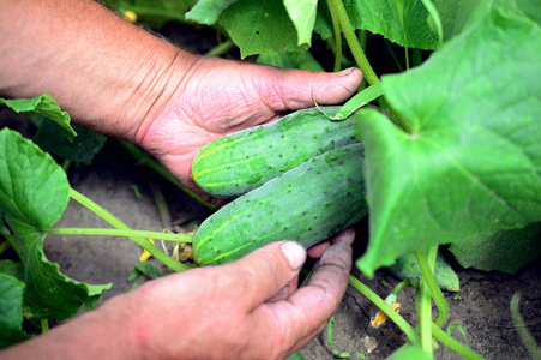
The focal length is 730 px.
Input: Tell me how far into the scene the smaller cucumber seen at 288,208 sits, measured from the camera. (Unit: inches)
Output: The smaller cucumber seen at 288,208 is at a depth of 16.3 in.
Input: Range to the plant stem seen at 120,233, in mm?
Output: From where the picture was taken, the plant stem seen at 120,233 is about 411 mm away.
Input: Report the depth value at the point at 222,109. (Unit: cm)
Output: The range from the camera to the point at 222,109 is 47.3 cm.
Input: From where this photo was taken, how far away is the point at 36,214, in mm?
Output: Measured from the camera, the point at 36,214 is 388 mm away.
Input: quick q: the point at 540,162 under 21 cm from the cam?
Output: No
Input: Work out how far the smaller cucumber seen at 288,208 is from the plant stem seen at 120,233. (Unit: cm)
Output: The estimated distance from the plant stem seen at 120,233 to the smaller cucumber seen at 288,208 is 9.6 cm.
